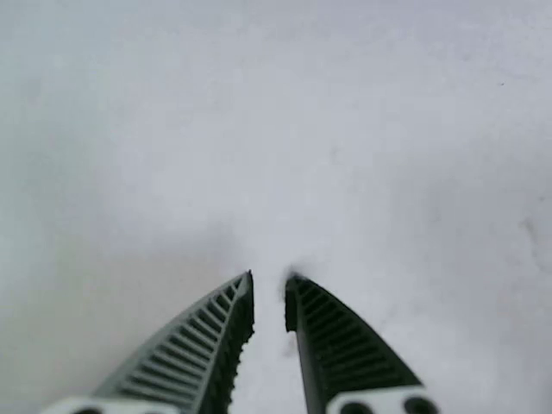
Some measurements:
(1) Which is the more faraway one, the point at (18, 328) or the point at (491, 125)?
Solution: point at (491, 125)
(2) Determine whether the point at (517, 110) is located at a distance greater than 0.098 m from the camera.
Solution: Yes.
(3) Estimate the distance from the camera to the point at (257, 132). (Unit: m)
Solution: 0.184
(4) camera to the point at (355, 226) distance pls
(Unit: m)
Solution: 0.173
(5) How far into the scene is the point at (366, 89), counting from the camera in m?
Solution: 0.193
(6) Camera distance of the point at (450, 321) in m?
Solution: 0.163
